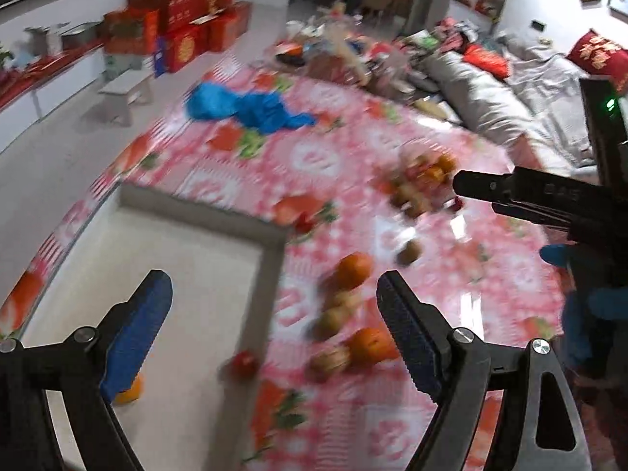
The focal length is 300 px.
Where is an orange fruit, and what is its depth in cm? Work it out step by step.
Pixel: (355, 267)
Endpoints: (337, 283), (370, 256)
Apparent size = √((370 - 337)² + (283 - 256)²) = 43 px
Real size ≈ 4.4 cm
Distance from the camera = focal length × real size / apparent size = 300 × 4.4 / 43 = 30.7 cm
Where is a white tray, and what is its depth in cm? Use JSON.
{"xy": [188, 424], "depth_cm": 18.3}
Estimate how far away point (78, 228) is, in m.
0.28
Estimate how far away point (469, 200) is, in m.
0.45
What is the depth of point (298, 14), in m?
3.81
